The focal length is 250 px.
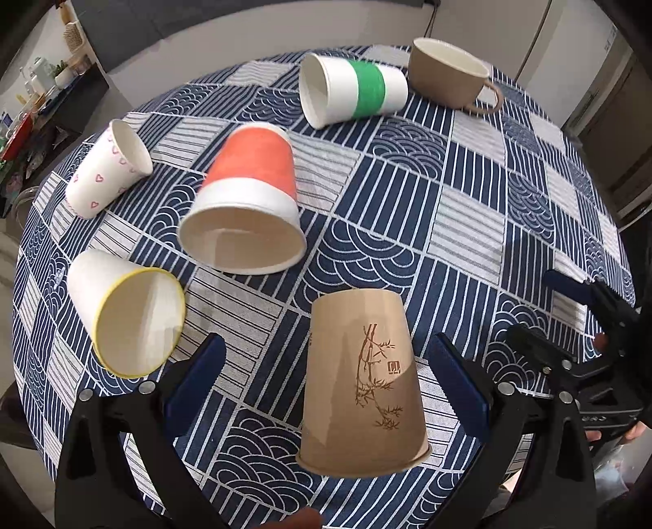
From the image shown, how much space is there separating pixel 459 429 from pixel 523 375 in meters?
0.073

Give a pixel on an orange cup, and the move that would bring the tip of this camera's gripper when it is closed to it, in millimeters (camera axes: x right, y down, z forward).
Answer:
(249,200), offset (-35, -65, -20)

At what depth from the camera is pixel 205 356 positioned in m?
0.089

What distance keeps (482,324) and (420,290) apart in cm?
5.9

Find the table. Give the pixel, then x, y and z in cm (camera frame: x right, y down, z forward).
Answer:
[468,228], at (12.2, -3.2, 18.8)

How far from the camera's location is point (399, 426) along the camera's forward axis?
3.44 inches

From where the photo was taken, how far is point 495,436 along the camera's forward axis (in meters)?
0.044

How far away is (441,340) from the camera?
10.0 centimetres

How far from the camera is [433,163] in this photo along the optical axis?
0.210 meters

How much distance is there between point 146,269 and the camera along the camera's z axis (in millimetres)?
116

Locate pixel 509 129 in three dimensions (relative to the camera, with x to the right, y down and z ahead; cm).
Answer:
(26.0, -19.3, 24.4)

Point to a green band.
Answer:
(370, 89)

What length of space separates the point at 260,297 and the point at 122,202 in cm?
19.4

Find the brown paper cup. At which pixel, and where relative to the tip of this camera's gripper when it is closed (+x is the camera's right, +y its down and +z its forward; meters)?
(363, 386), offset (0.016, 0.016, -0.035)

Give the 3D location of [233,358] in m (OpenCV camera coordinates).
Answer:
(-0.062, 0.063, 0.153)

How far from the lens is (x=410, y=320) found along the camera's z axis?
0.163m

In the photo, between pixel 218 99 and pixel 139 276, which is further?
pixel 218 99

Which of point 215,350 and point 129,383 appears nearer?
point 215,350

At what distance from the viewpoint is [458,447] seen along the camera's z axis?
0.425 ft

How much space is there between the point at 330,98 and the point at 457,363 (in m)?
0.198

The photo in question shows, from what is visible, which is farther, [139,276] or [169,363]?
[169,363]

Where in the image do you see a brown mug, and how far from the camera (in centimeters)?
(448, 77), 19.3 centimeters
